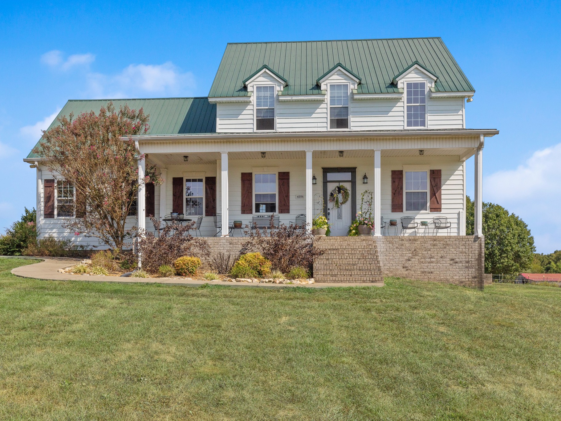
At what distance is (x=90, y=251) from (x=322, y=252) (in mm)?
10180

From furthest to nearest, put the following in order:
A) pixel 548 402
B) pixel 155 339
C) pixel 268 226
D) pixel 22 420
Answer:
pixel 268 226 → pixel 155 339 → pixel 548 402 → pixel 22 420

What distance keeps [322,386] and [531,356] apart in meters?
3.49

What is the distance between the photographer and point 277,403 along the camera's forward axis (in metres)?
4.54

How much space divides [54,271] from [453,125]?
14724 mm

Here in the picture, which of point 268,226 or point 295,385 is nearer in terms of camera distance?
point 295,385

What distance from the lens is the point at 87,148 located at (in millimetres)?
14861

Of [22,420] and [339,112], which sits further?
[339,112]

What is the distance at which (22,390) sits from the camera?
467 centimetres

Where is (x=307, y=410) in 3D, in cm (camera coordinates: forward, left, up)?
(442, -29, -208)

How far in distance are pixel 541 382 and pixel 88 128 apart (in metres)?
15.8

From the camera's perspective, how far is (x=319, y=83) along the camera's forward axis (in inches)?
652

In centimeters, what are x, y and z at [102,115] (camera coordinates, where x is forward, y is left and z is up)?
(1628, 691, 371)

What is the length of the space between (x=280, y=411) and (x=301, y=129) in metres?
13.3

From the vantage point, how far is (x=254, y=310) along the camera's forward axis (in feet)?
26.3

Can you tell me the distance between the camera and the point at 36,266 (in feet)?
44.1

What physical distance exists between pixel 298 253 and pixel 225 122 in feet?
22.3

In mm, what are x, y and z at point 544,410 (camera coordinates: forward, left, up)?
(4681, -2879, -2186)

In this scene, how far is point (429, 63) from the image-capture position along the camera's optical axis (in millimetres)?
17757

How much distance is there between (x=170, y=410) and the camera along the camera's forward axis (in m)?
4.33

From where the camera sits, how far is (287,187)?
16651mm

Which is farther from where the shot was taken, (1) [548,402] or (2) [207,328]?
(2) [207,328]

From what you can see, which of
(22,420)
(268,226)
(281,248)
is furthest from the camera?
(268,226)
